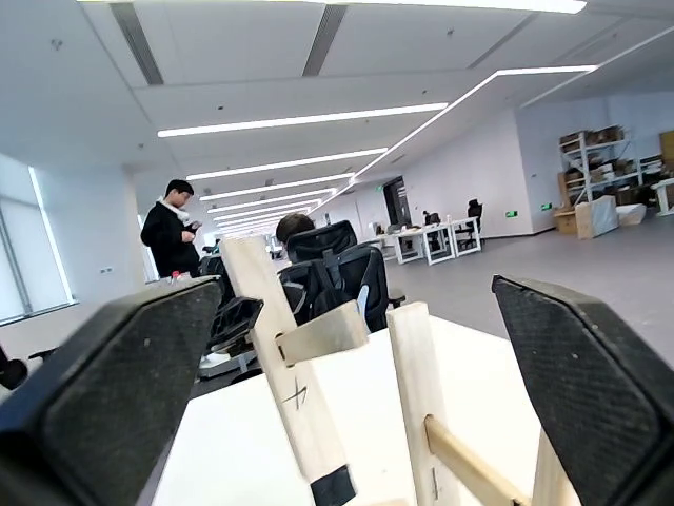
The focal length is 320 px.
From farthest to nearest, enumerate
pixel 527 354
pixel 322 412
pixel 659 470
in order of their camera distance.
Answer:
pixel 322 412, pixel 527 354, pixel 659 470

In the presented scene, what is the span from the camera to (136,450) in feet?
0.200

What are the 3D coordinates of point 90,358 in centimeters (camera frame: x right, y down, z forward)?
(-4.4, 1.5, 5.3)

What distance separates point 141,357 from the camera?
0.063 metres

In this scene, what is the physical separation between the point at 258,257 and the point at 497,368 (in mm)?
520

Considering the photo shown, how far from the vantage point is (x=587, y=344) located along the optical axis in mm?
61

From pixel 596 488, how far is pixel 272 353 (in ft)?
0.756

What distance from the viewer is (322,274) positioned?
1.293m

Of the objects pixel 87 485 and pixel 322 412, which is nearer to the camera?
pixel 87 485

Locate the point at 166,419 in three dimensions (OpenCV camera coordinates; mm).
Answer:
(-41, 34, 71)

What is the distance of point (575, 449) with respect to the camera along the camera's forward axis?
0.221 ft

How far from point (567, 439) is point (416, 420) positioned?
0.646ft

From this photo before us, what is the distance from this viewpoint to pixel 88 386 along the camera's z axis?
52 mm

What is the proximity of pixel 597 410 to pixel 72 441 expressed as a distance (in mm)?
90

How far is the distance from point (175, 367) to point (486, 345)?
0.736 m

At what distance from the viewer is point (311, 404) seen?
0.267 m

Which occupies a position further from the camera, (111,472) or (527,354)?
(527,354)

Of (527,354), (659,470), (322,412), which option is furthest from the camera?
(322,412)

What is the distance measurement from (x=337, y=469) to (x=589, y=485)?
234 millimetres

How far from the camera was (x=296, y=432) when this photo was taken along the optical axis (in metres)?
0.252

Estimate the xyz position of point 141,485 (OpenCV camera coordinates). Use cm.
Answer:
(-4.1, 4.3, 6.3)

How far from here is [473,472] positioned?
19.6 centimetres
